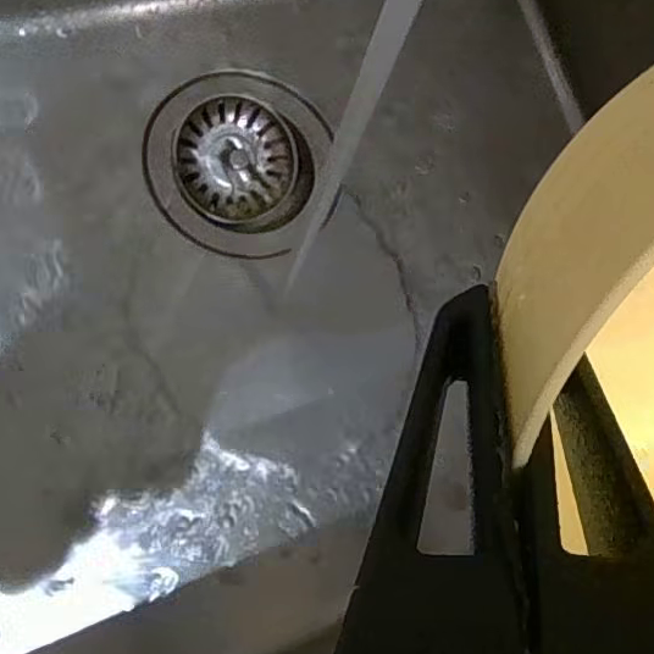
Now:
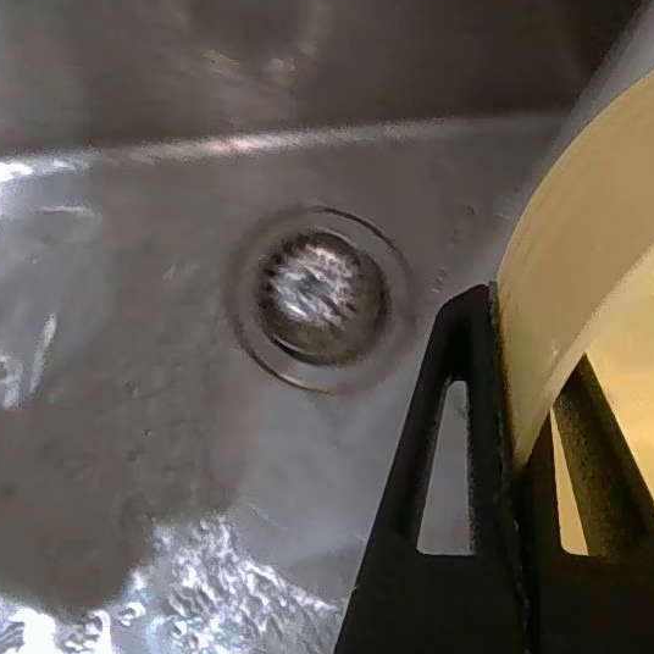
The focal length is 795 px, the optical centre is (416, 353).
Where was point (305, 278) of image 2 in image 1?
[226, 148]
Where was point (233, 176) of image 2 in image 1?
[138, 41]
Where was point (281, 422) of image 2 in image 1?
[214, 293]
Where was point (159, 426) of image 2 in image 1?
[88, 304]
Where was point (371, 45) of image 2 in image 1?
out of view
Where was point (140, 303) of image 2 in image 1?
[55, 181]
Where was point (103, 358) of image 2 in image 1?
[21, 239]
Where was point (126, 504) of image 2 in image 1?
[63, 383]
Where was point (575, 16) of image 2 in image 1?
out of view
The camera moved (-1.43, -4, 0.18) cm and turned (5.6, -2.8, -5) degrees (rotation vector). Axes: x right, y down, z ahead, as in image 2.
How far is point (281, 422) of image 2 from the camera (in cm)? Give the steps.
In image 1: (214, 293)
Lens distortion: small
With the camera's turn undone = (214, 293) rotated by (-5.6, 2.8, 5) degrees = (258, 356)
Shift in y = 356 - 422 = -66 px
Pixels from centre = 356 - 353 = 3 px
Depth = (focal length * move down - pixels from centre * move ahead) / shift = (795 * (-4) - 3 * 0.18) / (-66) = (-3180 - 0.54) / (-66) = -3180.54 / (-66) = 48.2 cm
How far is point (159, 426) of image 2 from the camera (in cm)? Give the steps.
In image 1: (88, 304)
Lens distortion: small
With the camera's turn undone = (88, 304) rotated by (-5.6, 2.8, 5) degrees = (135, 356)
Shift in y = 356 - 426 = -70 px
Pixels from centre = 356 - 353 = 3 px
Depth = (focal length * move down - pixels from centre * move ahead) / shift = (795 * (-4) - 3 * 0.18) / (-70) = (-3180 - 0.54) / (-70) = -3180.54 / (-70) = 45.4 cm
